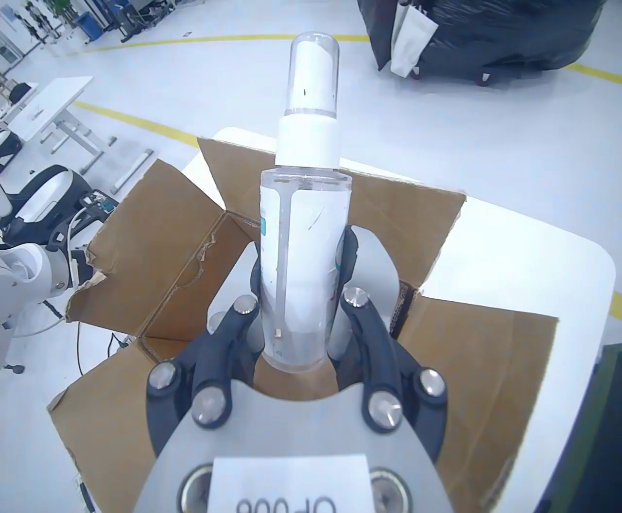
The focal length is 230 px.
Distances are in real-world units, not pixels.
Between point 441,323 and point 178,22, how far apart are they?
197.68 inches

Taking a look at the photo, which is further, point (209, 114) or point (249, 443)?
point (209, 114)

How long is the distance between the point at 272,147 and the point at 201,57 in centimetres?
276.9

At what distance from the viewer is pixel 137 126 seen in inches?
84.93

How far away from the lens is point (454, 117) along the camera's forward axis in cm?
127.6

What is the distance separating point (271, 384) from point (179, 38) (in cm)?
427.8

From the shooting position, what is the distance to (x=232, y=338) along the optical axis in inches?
3.03

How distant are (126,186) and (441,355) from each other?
7.527 ft

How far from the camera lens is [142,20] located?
3390 mm

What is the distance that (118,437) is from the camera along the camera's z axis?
25.4 cm

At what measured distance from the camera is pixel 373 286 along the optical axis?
0.093 m

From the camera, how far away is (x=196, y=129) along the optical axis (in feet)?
6.159

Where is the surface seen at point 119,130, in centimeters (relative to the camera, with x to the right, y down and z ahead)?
(-181.6, -119.4, 223.4)

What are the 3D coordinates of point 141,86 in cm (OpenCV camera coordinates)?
(-183.7, -188.2, 255.2)

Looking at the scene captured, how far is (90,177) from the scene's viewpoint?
2025mm

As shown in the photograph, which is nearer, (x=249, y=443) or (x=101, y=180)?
(x=249, y=443)

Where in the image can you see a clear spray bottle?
(303, 228)

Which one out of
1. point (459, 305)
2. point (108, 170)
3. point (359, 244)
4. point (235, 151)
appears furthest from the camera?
point (108, 170)
